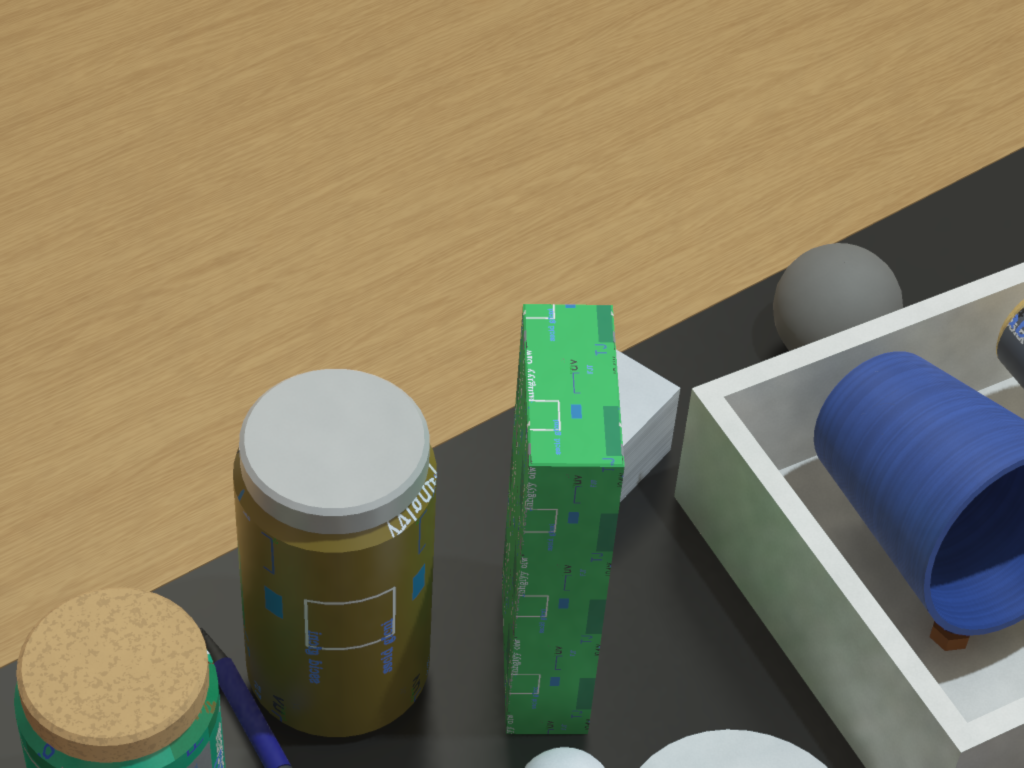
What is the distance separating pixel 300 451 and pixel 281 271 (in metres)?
1.28

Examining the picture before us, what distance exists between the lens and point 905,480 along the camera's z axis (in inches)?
36.48

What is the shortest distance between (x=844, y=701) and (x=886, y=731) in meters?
0.03

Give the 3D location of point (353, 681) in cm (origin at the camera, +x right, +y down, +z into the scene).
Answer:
(-6.3, 11.8, 90.9)

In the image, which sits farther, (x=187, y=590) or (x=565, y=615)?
(x=187, y=590)

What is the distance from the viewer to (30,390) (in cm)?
200.8

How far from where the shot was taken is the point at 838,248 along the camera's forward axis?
41.83 inches

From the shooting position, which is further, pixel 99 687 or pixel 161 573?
pixel 161 573

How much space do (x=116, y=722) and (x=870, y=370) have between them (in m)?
0.36

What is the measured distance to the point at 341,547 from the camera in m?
0.84

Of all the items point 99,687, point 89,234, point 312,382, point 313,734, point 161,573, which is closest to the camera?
point 99,687

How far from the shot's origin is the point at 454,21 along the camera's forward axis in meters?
2.35

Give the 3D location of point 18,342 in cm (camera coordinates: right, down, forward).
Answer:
(-43.9, -3.7, 204.3)

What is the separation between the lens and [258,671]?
0.93 metres

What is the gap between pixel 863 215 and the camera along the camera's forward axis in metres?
2.20

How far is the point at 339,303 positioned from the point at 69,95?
38.4 centimetres

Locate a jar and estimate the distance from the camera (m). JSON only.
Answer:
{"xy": [336, 550], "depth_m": 0.843}

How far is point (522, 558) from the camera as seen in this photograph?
85.7cm
